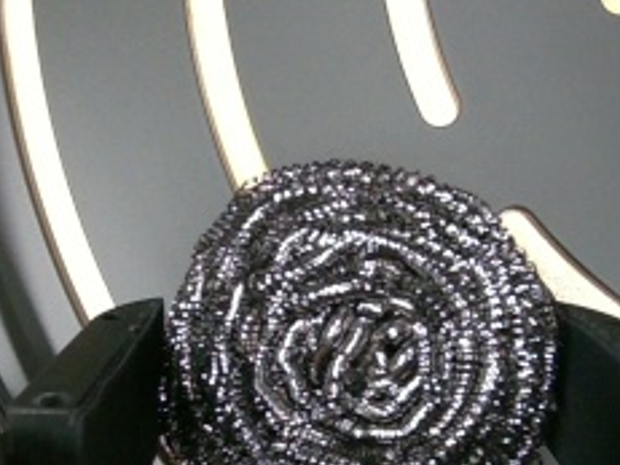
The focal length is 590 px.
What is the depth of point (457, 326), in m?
0.081
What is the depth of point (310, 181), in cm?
8.5
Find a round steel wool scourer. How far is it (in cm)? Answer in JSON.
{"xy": [355, 407], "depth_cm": 8.0}
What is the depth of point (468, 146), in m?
0.118
